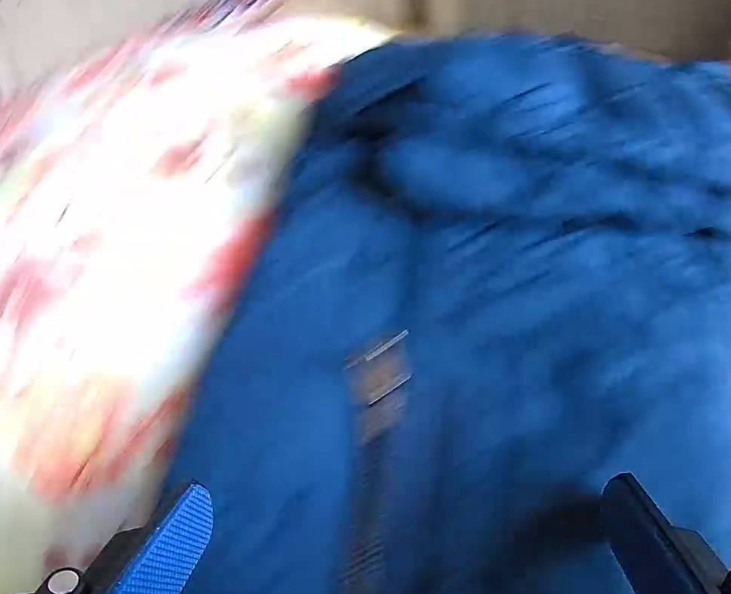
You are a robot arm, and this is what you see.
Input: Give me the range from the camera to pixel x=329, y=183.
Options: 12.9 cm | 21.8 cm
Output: 21.8 cm
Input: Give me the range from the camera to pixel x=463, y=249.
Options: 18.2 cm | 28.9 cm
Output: 18.2 cm
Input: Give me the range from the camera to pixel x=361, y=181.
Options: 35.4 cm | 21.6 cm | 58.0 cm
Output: 21.6 cm
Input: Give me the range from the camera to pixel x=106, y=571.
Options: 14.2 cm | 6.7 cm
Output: 6.7 cm
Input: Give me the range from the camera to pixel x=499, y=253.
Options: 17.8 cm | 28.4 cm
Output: 17.8 cm
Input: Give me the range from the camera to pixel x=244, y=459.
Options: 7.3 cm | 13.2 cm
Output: 13.2 cm
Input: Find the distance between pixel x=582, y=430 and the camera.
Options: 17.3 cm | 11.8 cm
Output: 11.8 cm
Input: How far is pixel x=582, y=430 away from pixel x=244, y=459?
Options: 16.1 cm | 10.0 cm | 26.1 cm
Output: 10.0 cm
